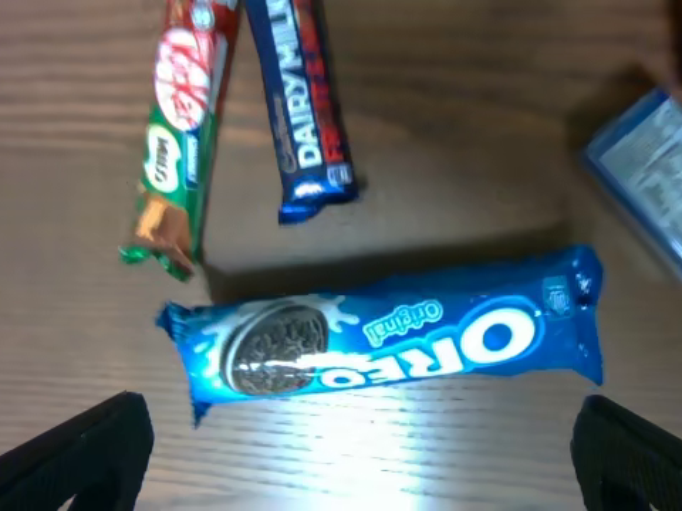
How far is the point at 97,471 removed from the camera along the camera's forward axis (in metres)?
0.080

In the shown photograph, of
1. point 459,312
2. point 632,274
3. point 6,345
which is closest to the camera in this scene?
point 459,312

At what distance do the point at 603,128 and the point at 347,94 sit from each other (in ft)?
0.371

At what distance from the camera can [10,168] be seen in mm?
240

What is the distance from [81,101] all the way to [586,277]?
0.808 ft

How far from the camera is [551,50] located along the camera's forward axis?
0.199 meters

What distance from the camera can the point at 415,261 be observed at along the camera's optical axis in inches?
8.58

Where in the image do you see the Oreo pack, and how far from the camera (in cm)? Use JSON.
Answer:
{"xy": [388, 341], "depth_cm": 18.2}

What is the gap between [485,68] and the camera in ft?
0.668

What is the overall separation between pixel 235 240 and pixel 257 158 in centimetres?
4.2

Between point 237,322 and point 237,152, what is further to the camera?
point 237,152

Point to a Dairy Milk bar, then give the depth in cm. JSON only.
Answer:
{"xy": [311, 105], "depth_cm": 19.8}

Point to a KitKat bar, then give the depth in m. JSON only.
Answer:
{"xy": [181, 128], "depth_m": 0.205}

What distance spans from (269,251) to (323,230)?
29 mm

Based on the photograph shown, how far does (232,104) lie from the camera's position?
0.221 meters

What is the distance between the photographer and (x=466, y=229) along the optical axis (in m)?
0.213

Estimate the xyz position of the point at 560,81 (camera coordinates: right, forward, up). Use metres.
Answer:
(0.097, 0.200, 0.077)

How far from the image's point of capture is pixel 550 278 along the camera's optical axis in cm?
18.1

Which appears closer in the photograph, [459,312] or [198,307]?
[459,312]

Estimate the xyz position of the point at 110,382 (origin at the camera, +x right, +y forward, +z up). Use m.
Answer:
(-0.122, 0.247, -0.067)
